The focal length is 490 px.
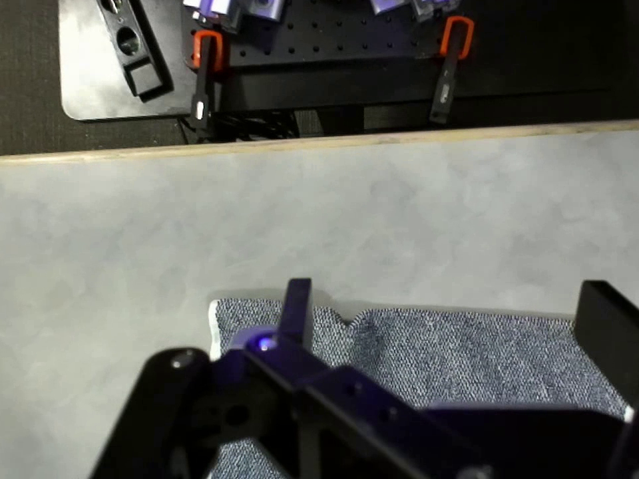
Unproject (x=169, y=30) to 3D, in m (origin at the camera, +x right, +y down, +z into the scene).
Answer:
(-0.159, -0.224, 0.538)

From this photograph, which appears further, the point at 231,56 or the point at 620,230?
the point at 231,56

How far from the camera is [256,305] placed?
47.9 centimetres

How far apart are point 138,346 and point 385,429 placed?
48.0cm

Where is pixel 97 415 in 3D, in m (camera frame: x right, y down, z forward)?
(-0.224, 0.179, 0.514)

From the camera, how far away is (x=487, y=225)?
474 millimetres

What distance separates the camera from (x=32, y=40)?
53.73 inches

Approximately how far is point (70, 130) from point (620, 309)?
57.30 inches

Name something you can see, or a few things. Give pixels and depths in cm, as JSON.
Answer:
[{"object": "towel", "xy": [448, 358], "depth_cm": 45.8}]

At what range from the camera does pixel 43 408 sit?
0.52m

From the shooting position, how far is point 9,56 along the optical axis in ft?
4.49

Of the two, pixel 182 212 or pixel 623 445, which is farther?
pixel 182 212

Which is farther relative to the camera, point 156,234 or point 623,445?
point 156,234

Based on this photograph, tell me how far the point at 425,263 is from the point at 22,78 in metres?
1.33

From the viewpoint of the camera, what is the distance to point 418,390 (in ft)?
1.51

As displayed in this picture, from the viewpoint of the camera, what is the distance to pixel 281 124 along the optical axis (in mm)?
577

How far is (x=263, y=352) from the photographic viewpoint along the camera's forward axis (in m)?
0.11

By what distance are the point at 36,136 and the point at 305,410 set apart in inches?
58.77
